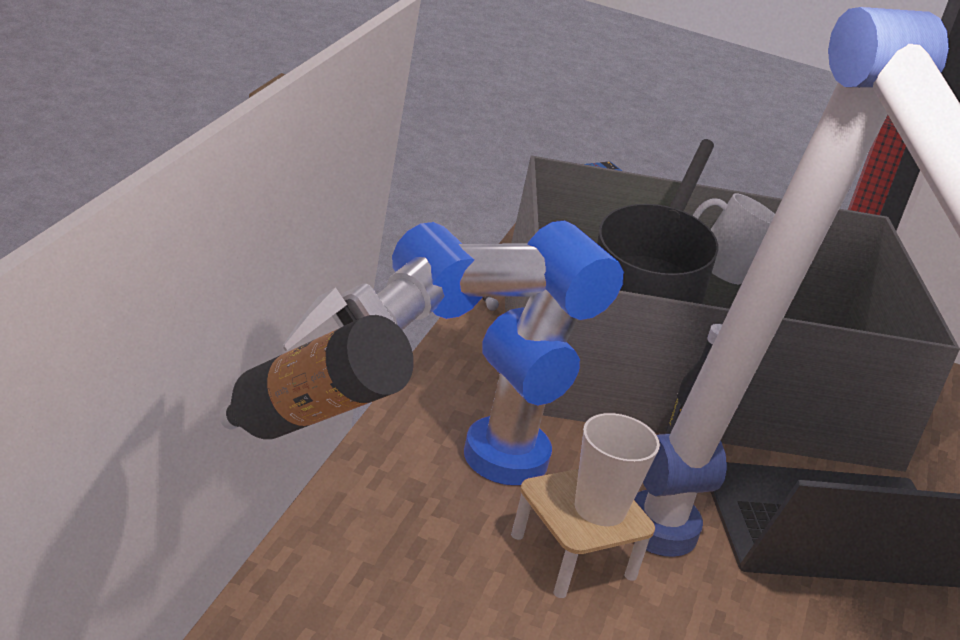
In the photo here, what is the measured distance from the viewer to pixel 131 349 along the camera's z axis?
5.526 ft

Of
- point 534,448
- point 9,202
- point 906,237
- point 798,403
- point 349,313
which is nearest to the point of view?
point 349,313

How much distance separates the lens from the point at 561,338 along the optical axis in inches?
66.54

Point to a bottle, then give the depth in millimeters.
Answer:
(321, 379), 1428 millimeters

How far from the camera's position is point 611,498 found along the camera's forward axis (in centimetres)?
157.6

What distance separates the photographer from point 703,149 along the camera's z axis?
2035mm

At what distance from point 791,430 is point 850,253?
1.421ft

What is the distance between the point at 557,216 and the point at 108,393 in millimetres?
837

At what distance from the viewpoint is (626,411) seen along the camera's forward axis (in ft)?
6.292

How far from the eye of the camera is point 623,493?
1573 millimetres

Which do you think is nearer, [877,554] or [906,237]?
[877,554]

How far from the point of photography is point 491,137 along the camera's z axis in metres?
4.941

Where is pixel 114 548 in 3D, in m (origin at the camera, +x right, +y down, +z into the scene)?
(-0.503, 0.315, 1.838)

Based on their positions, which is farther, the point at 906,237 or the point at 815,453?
the point at 906,237

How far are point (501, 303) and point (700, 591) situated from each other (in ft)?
2.195

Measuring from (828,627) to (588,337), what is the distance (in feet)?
1.628

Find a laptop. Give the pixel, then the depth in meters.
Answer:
(839, 525), 1.628 meters

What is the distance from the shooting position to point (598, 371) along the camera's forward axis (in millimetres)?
1882

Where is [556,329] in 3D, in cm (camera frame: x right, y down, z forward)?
(9.6, 1.2, 167.9)
